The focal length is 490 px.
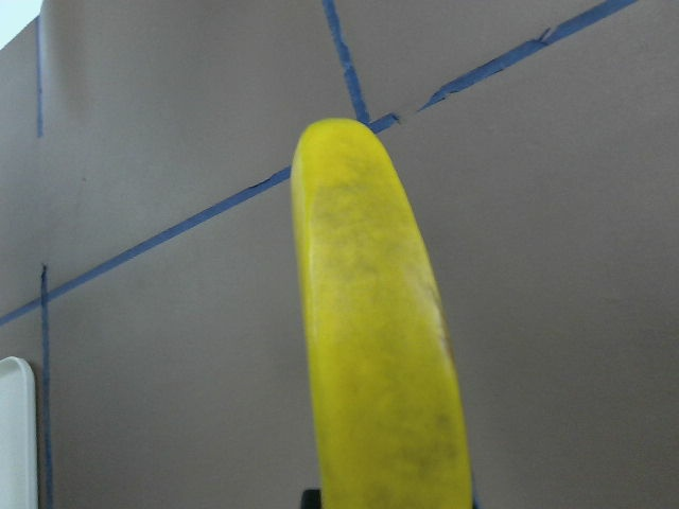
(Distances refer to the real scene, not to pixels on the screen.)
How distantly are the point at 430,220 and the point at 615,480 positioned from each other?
0.18m

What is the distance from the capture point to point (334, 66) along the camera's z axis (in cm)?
38.8

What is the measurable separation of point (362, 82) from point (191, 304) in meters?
0.23

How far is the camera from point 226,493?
36.3 cm

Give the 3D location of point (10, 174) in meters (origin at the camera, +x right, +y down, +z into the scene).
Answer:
(-0.414, -0.098, 0.612)

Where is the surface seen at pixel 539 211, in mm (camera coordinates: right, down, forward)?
(118, -25, 292)

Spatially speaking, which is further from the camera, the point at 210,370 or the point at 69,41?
the point at 69,41

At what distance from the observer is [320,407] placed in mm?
108

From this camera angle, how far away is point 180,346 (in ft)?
1.36

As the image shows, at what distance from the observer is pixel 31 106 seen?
616 mm

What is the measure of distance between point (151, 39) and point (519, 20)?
0.38 meters

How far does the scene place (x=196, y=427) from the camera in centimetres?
38.9

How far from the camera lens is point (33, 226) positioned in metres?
0.56

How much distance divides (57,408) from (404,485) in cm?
49.1

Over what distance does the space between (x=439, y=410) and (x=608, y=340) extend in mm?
202

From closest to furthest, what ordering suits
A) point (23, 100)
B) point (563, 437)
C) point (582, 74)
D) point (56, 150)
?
point (563, 437) → point (582, 74) → point (56, 150) → point (23, 100)

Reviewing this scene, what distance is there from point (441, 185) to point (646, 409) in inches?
6.73

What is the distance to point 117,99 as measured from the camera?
52.6 centimetres

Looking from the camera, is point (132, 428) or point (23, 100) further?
point (23, 100)

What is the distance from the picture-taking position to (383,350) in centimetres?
10.4

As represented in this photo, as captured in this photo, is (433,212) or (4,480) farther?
(4,480)

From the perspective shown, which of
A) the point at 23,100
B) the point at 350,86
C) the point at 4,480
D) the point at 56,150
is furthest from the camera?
the point at 23,100

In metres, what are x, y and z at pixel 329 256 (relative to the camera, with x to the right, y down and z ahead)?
(-0.003, 0.001, 0.118)
